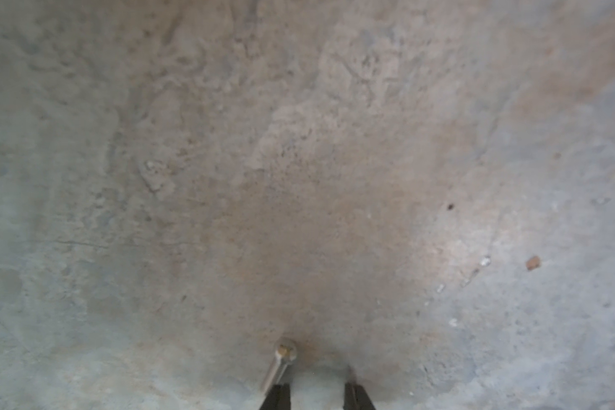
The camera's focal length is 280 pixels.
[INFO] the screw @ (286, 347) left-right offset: 0.011 m left.
